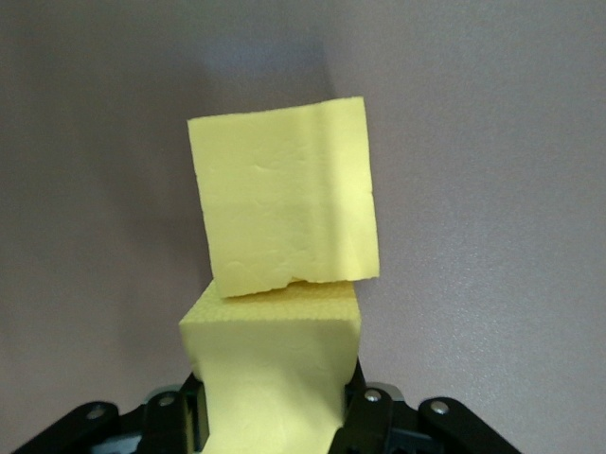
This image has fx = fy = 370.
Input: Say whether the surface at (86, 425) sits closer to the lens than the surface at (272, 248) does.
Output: Yes.
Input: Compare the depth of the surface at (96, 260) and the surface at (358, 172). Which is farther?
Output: The surface at (96, 260).
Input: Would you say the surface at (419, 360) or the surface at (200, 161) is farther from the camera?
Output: The surface at (419, 360).
